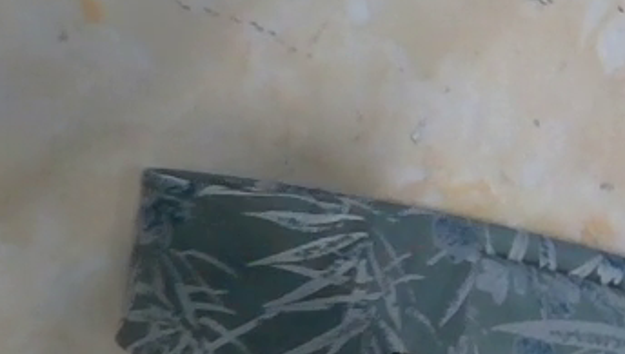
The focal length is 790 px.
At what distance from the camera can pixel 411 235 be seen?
19.8 centimetres

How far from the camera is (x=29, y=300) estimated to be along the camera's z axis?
17.2cm

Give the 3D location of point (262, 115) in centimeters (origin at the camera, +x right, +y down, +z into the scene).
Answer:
(-1.3, -1.5, 19.7)

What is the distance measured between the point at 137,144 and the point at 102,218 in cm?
1.9

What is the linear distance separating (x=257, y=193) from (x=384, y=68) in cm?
5.8

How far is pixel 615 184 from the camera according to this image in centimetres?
25.6

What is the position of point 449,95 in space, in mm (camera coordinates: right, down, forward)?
(36, -21, 224)

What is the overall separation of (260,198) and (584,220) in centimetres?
12.1

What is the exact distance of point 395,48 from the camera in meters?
0.214

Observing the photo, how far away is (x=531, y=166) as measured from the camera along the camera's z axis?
0.239m

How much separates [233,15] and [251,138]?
1.17 inches

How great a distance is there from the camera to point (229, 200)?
0.172 m

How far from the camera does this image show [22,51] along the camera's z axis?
168mm

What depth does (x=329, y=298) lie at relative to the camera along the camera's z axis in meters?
0.178

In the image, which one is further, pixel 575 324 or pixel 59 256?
pixel 575 324

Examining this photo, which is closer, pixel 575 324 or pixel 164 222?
pixel 164 222

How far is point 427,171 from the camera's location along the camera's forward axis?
0.223 metres

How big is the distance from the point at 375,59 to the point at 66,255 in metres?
0.093

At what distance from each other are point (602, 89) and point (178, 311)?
149 millimetres

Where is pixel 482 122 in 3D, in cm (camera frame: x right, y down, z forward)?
(4.5, -1.4, 23.0)
